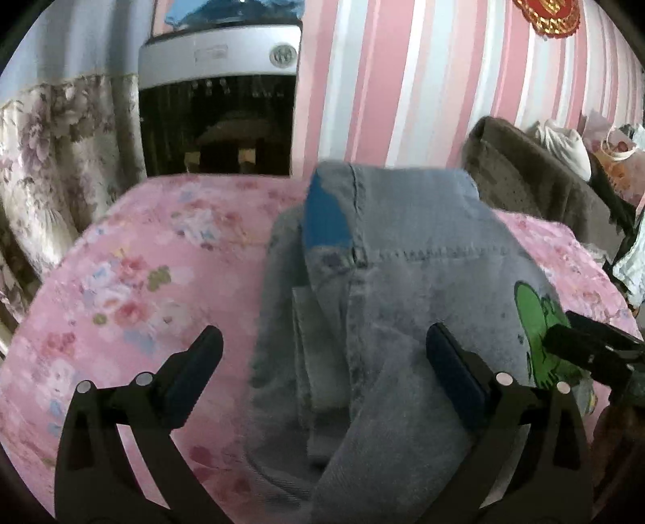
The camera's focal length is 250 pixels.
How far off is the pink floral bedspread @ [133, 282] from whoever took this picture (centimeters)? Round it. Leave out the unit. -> 18
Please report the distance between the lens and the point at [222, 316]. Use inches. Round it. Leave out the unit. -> 7
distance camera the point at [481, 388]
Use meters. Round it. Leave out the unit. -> 0.06
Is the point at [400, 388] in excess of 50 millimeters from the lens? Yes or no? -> yes
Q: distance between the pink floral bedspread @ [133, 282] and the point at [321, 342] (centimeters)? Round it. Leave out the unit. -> 18
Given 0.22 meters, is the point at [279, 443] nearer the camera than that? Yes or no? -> yes
